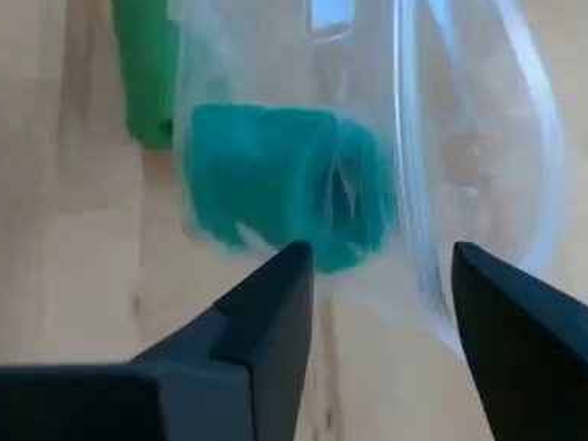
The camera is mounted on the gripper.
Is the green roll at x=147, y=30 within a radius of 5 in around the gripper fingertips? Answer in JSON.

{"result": false}

